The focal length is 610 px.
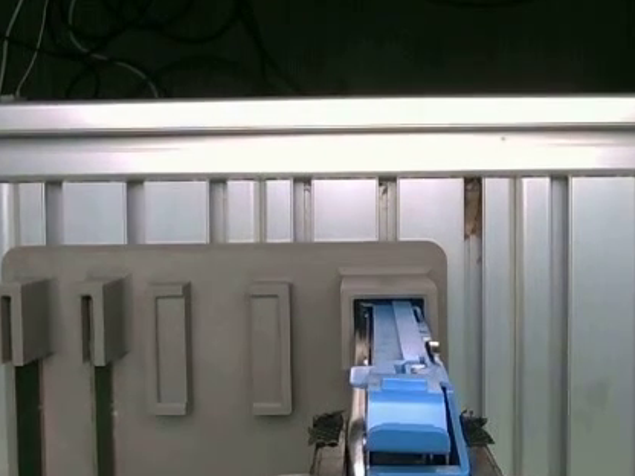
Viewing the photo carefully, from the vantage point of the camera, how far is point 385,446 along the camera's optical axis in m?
0.132

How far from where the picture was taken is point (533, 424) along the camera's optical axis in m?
0.283

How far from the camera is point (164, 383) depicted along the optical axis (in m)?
0.279

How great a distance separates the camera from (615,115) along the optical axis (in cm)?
26.7

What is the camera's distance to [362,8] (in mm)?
1085

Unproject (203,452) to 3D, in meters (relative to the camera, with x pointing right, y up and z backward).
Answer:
(-0.052, -0.099, -0.287)

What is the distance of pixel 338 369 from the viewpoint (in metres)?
0.278

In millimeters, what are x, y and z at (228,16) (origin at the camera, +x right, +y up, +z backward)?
(-166, 414, -1112)

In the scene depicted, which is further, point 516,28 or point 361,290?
point 516,28

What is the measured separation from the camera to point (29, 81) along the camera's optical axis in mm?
1163

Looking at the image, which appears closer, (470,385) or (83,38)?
(470,385)

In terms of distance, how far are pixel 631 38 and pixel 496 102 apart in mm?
965

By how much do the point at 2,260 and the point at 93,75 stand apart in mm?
950

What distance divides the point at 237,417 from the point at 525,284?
147mm

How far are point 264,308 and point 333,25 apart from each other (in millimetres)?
925

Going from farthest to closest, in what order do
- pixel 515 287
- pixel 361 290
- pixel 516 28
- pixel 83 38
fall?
pixel 83 38 > pixel 516 28 > pixel 515 287 > pixel 361 290

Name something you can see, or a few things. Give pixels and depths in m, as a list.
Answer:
- disk [396, 357]: 0.173 m

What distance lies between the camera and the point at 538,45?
1063mm
